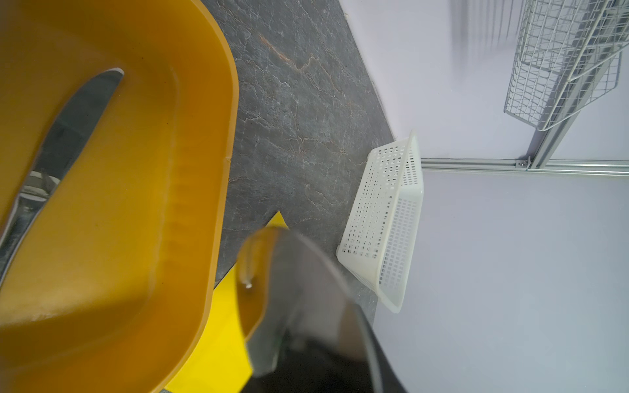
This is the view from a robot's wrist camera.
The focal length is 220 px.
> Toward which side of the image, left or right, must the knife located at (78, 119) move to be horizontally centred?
right
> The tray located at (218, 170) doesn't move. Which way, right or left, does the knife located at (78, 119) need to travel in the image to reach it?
right
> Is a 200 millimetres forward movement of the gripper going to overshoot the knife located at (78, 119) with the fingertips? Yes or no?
yes
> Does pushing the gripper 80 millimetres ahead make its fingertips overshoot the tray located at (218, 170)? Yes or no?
no
